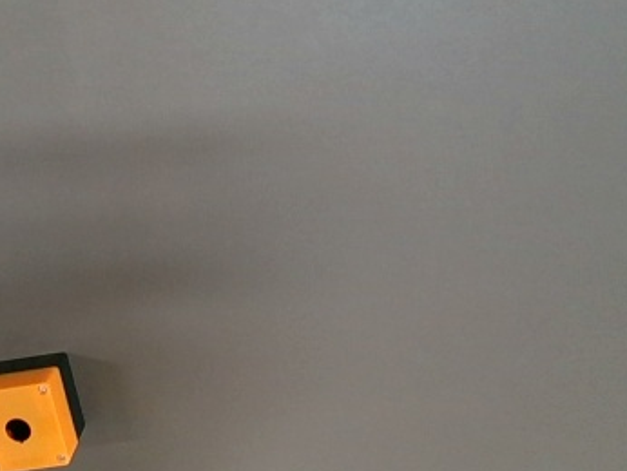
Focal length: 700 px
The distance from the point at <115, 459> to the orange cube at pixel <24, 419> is 5 in.
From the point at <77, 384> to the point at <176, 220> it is 7 in.
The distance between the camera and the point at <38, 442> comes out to 22 in.
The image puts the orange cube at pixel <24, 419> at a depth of 22 in.
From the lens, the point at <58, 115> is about 22 in away.
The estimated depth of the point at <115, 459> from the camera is 25 in.
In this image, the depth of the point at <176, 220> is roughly 23 in.
